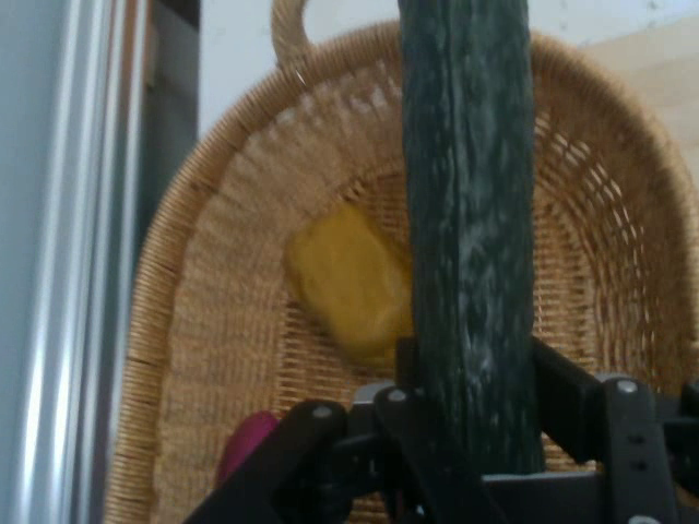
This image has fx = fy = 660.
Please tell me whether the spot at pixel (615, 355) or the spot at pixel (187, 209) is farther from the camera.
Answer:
the spot at pixel (187, 209)
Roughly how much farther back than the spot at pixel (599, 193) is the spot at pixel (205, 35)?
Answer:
15.3 centimetres
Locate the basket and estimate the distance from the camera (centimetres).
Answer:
(187, 274), 36.2 centimetres
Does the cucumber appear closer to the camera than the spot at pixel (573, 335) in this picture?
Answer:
yes
